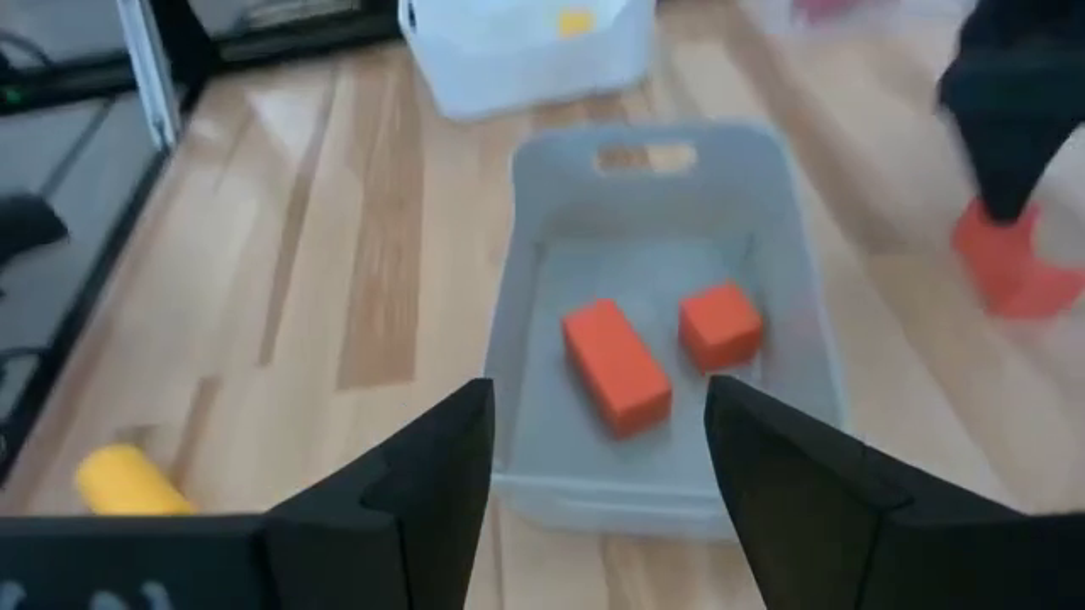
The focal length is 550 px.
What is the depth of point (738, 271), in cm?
31.5
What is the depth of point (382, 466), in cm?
6.9
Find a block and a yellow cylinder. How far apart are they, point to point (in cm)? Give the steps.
Block: pixel (607, 353), depth ≈ 26.1 cm
Yellow cylinder: pixel (126, 490), depth ≈ 25.2 cm
Offset across the image ≈ 23.3 cm
Depth offset = 26.1 - 25.2 = 0.9 cm
Total distance = √(offset across the image² + depth offset²) = √(23.3² + 0.9²) = 23.3 cm
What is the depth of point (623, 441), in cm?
26.6
